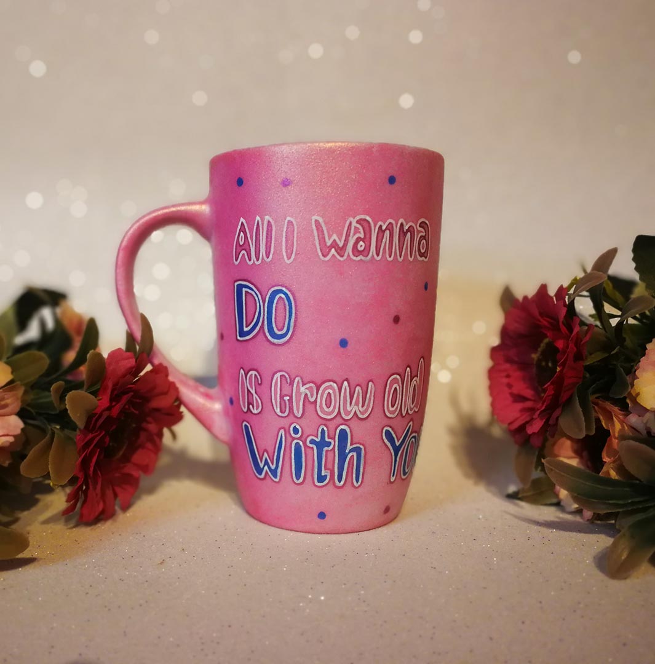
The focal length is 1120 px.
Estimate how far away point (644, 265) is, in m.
0.401
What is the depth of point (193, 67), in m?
0.527
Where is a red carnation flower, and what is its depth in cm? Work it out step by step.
Location: (122, 434)
Edges: (88, 522), (147, 359)
Size in the image = sqrt((147 - 88)^2 + (522 - 359)^2) = 173 px
Real size: about 6.4 cm
Distance from the camera = focal length * real size / size in the image = 1120 * 6.4 / 173 = 41.4 cm
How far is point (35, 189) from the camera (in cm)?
53.1
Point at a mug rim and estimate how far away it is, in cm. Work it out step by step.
Location: (326, 144)
Edges: (209, 160), (440, 152)
Size in the image = sqrt((440 - 209)^2 + (160 - 152)^2) = 231 px
Real size: about 8.0 cm
Distance from the camera = focal length * real size / size in the image = 1120 * 8.0 / 231 = 38.8 cm
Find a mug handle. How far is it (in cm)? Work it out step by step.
Location: (130, 308)
Edges: (147, 213), (221, 440)
Size in the image = sqrt((221 - 147)^2 + (440 - 213)^2) = 239 px
Real size: about 8.9 cm
Distance from the camera = focal length * real size / size in the image = 1120 * 8.9 / 239 = 41.7 cm
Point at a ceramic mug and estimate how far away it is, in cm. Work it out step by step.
Location: (315, 323)
Edges: (310, 142), (321, 530)
Size in the image = sqrt((321 - 310)^2 + (530 - 142)^2) = 388 px
Real size: about 13.5 cm
Distance from the camera = focal length * real size / size in the image = 1120 * 13.5 / 388 = 39.0 cm
